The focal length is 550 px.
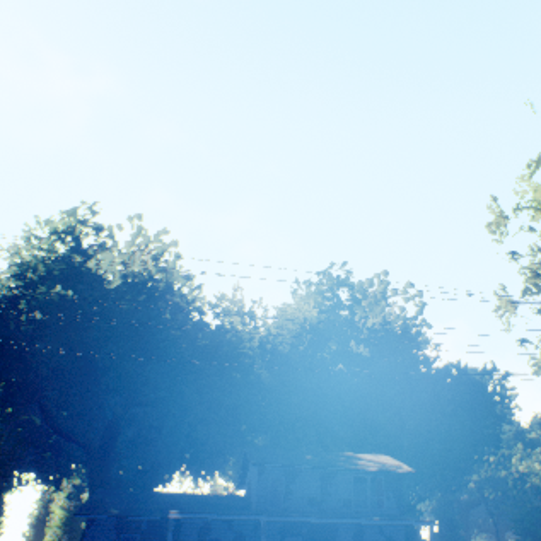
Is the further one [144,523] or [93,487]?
[93,487]

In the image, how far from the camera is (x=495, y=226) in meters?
29.7

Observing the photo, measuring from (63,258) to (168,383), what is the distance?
15224 millimetres

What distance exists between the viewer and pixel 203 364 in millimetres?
49323

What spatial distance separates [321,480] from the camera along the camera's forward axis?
35862 mm

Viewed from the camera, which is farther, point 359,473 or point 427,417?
point 427,417

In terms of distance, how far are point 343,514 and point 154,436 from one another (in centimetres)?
2420

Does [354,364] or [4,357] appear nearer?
[4,357]

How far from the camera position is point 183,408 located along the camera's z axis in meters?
49.8

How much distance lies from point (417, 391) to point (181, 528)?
1367 inches

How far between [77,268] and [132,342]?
26.5 ft

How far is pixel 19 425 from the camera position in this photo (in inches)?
2295

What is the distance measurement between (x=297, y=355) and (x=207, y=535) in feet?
101

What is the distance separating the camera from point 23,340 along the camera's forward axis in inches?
1941

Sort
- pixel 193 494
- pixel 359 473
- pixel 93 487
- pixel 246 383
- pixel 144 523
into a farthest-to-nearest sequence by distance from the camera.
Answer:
pixel 93 487 > pixel 246 383 > pixel 193 494 > pixel 359 473 > pixel 144 523

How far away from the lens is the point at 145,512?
3328cm

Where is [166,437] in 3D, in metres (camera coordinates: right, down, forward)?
(-10.40, 17.56, 56.31)

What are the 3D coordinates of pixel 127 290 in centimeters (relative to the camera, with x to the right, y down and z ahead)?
(-1336, 243, 5441)

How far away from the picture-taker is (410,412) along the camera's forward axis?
191 feet

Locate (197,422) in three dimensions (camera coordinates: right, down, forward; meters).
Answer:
(-6.77, 14.88, 52.22)

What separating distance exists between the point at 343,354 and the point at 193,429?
17995 millimetres

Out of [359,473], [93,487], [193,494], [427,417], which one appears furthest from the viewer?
[427,417]

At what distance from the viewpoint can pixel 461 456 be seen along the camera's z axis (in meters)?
60.4
